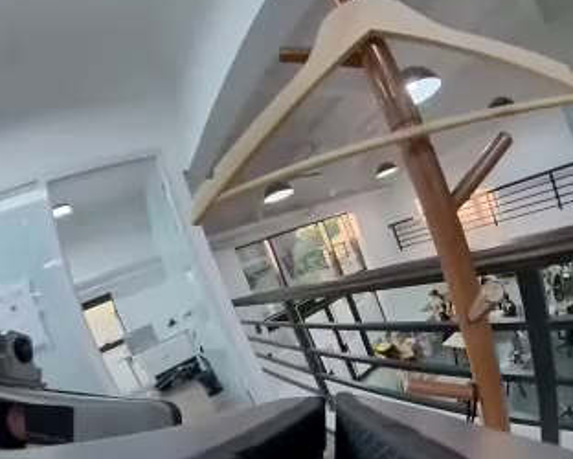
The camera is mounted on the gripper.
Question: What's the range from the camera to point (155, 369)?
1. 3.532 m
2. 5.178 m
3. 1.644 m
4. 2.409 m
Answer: 1.

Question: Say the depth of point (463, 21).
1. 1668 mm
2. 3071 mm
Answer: 2.

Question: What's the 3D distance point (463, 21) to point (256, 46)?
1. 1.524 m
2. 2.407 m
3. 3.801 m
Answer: 3.

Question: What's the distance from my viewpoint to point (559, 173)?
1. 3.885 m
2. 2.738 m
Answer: 1.

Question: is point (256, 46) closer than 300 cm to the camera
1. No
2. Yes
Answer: 2.

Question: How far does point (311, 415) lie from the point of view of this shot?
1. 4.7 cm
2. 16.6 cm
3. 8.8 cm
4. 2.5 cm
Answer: 3.

